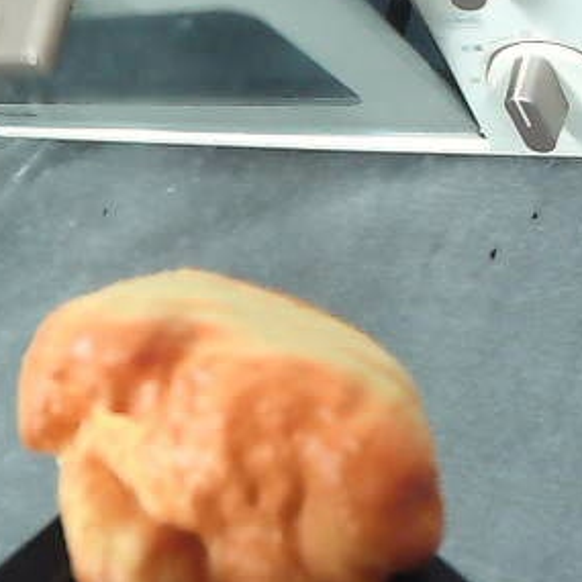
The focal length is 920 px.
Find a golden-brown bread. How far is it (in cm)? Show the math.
Pixel: (237, 440)
Opposite edges: (76, 575), (433, 454)
Size in pixels = sqrt((433 - 76)^2 + (575 - 454)^2) = 377 px
Physical size: about 3.7 cm
Distance from the camera = focal length * physical size / size in pixels = 920 * 3.7 / 377 = 9.0 cm
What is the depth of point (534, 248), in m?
0.366
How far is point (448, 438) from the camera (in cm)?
35.1
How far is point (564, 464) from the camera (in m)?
0.326
